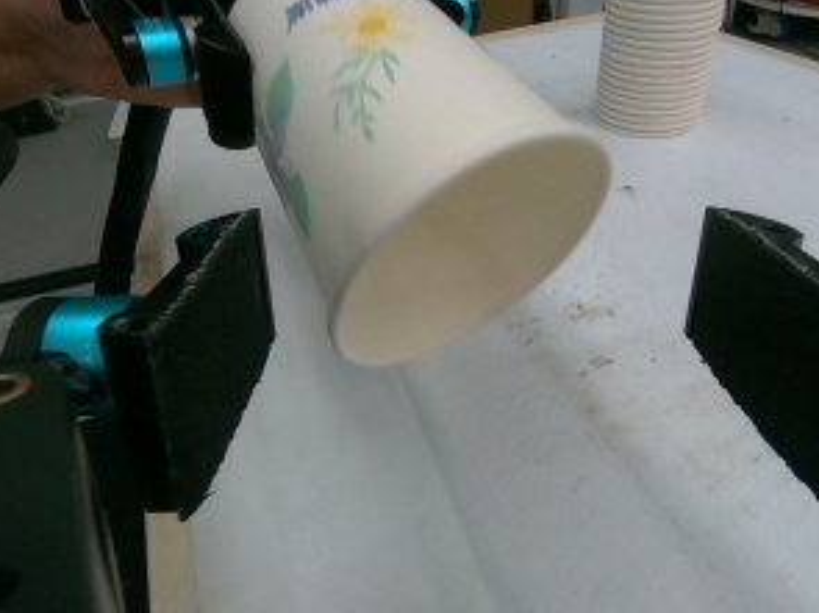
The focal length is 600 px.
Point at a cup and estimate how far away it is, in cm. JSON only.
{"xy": [398, 87], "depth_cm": 11.2}
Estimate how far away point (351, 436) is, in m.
0.22
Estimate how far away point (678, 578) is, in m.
0.17
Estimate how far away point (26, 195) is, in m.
1.85
